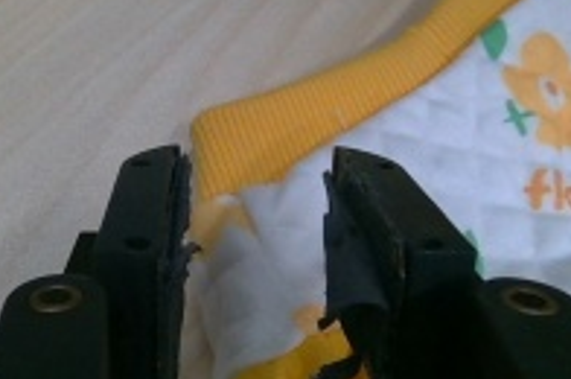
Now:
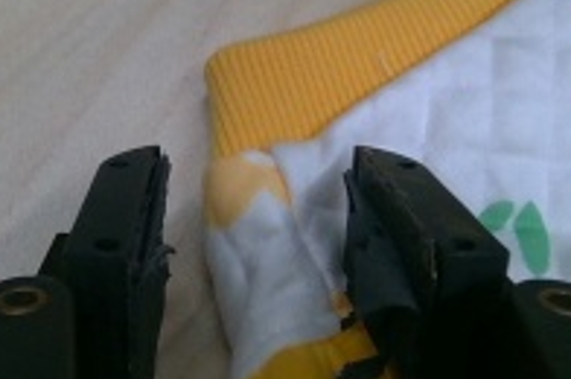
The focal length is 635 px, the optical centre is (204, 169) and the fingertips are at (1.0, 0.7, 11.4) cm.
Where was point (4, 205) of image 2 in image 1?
[21, 246]
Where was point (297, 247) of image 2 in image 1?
[264, 270]
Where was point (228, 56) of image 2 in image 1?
[209, 115]
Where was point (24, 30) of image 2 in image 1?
[36, 93]
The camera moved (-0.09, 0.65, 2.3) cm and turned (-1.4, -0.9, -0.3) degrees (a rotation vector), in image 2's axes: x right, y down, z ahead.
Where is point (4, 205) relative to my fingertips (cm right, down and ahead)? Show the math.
Same point in image 1: (21, 246)
Lens distortion: small
Without the rotation = (21, 246) rotated by (1.4, 0.9, 0.3) degrees = (32, 229)
Shift in x = 32 - 4 = 28 px
Pixels from centre = 32 - 204 = -172 px
Depth = (focal length * move right - pixels from centre * move ahead) / shift = (635 * (-0.09) - (-172) * 2.3) / 28 = (-57.15 - (-395.6)) / 28 = 338.45 / 28 = 12.1 cm
Right of the camera = (x - centre x) * depth / focal length = (4 - 204) * 12.1 / 635 = -3.8 cm
Down from the camera = (y - centre y) * depth / focal length = (205 - 169) * 12.1 / 635 = 0.7 cm
Offset = (right, down, depth) - fingertips = (-3.8, 0.7, 12.1) - (1.0, 0.7, 11.4) = (-4.8, 0.0, 0.7) cm
Between the fingers? maybe
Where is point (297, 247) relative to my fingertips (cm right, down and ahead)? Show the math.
Same point in image 1: (264, 270)
Lens distortion: small
Without the rotation = (264, 270) rotated by (1.4, 0.9, 0.3) degrees = (273, 255)
Shift in x = 273 - 297 = -24 px
Pixels from centre = 273 - 204 = 69 px
Depth = (focal length * move right - pixels from centre * move ahead) / shift = (635 * (-0.09) - 69 * 2.3) / (-24) = (-57.15 - 158.7) / (-24) = -215.85 / (-24) = 9.0 cm
Right of the camera = (x - centre x) * depth / focal length = (297 - 204) * 9.0 / 635 = 1.3 cm
Down from the camera = (y - centre y) * depth / focal length = (247 - 169) * 9.0 / 635 = 1.1 cm
Offset = (right, down, depth) - fingertips = (1.3, 1.1, 9.0) - (1.0, 0.7, 11.4) = (0.3, 0.4, -2.4) cm
Between the fingers? yes
